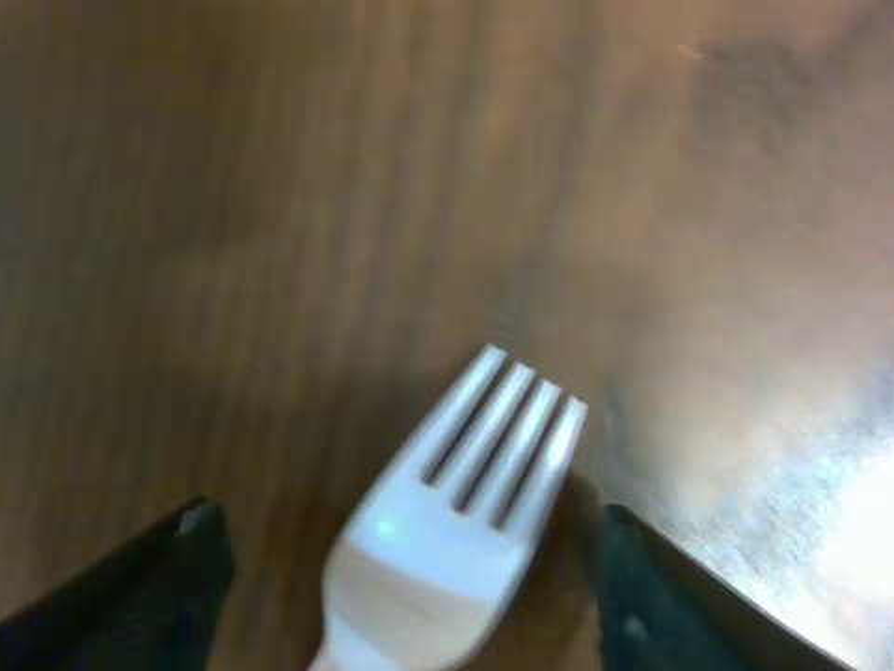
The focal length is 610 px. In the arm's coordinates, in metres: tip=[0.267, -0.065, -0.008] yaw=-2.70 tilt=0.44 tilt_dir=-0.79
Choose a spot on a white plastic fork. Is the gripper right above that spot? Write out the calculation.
White plastic fork: pixel (455, 494)
Spot straight below the gripper: (407, 545)
Error right in the picture ≈ 0.008 m
Error up in the picture ≈ 0.008 m
Picture right, in the arm's axes = (cos(yaw), sin(yaw)) = (cos(-2.70), sin(-2.70)) = (-0.904, -0.427)
Picture up, in the arm's axes = (-sin(yaw), cos(yaw)) = (0.427, -0.904)
Move = error right × picture right + error up × picture up = 0.008 × (-0.904, -0.427) + 0.008 × (0.427, -0.904) = (-0.004, -0.011) m
Target = tip + move = (0.267, -0.065) + (-0.004, -0.011) = (0.263, -0.076) m
Distance to move = √((-0.004)² + (-0.011)²) = 0.012 m
Lined up (within 0.02 m)? 0.012 < 0.02, so yes
